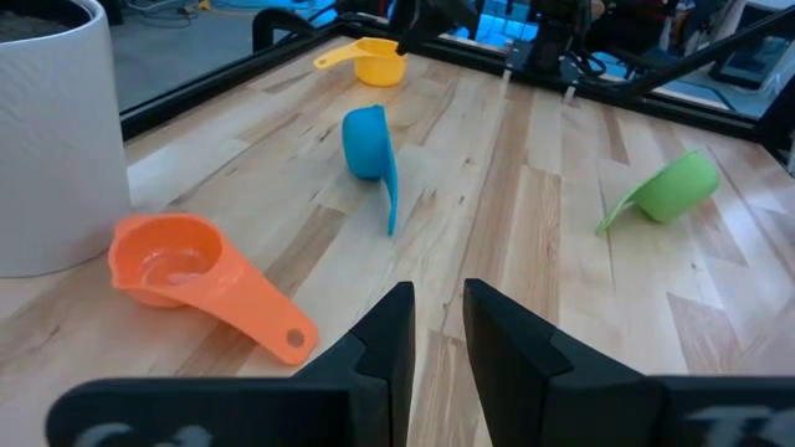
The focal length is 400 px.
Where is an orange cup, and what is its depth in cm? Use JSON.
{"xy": [178, 266], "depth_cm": 25.7}
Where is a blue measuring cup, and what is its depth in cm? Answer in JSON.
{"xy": [365, 130], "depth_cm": 34.5}
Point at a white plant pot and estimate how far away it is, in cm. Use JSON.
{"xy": [65, 190], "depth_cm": 22.9}
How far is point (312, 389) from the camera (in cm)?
3.5
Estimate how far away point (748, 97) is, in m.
3.392
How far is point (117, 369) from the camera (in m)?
0.212
